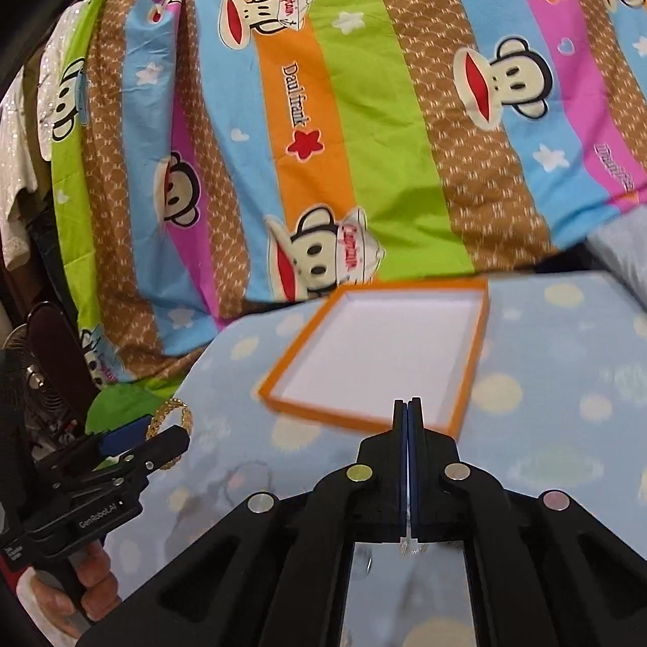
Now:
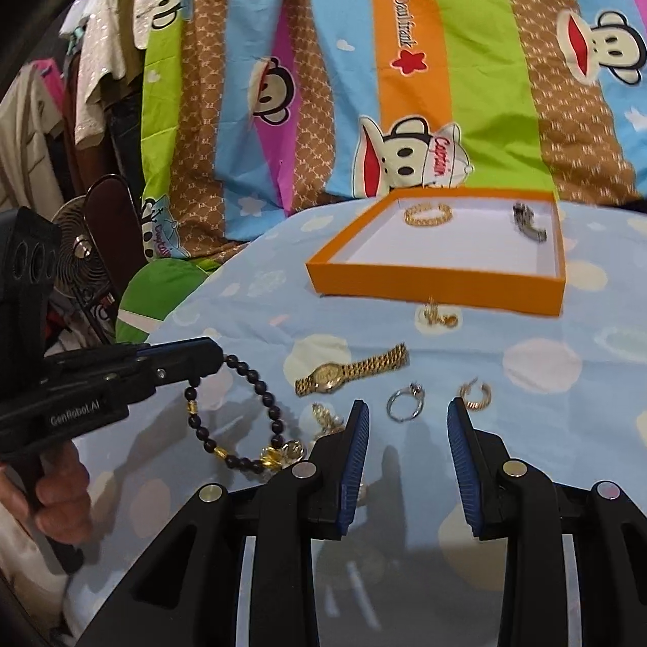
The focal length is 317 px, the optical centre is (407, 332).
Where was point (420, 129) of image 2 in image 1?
[325, 219]
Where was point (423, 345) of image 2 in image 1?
hidden
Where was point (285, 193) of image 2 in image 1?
[210, 300]
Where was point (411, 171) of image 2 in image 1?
[324, 269]
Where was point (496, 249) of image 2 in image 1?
[413, 376]
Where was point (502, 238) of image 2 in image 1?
[417, 357]
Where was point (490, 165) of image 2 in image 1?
[401, 246]
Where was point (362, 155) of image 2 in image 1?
[274, 257]
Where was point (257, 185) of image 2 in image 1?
[182, 296]
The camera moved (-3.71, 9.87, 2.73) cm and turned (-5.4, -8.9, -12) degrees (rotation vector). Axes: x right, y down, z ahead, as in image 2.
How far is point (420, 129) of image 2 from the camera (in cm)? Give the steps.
Match in image 1: (325, 219)
Lens distortion: too large to triangulate
Depth ≈ 47.4 cm
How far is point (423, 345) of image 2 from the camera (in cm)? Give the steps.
Match in image 1: hidden, so can't triangulate
Depth ≈ 20.7 cm
